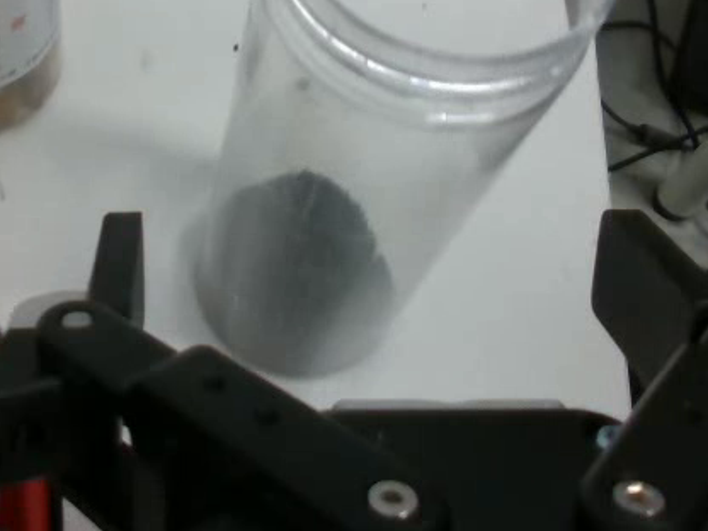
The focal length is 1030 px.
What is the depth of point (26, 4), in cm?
30.2
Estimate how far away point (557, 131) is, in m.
0.370
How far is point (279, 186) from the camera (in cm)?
23.0
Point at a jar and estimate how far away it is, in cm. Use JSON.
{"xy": [411, 91], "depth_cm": 18.0}
